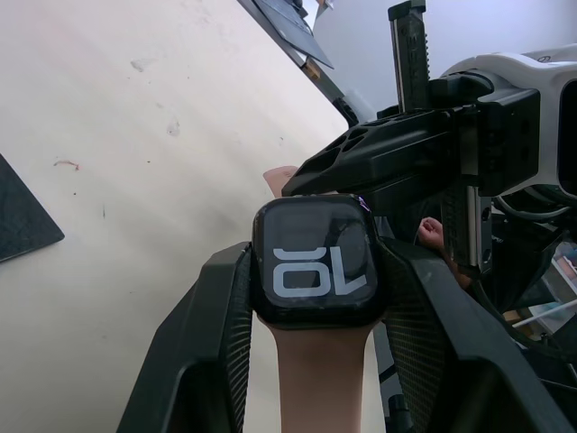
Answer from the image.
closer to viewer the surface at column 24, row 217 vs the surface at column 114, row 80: The surface at column 24, row 217.
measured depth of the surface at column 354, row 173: 116 mm.
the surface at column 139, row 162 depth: 187 mm.
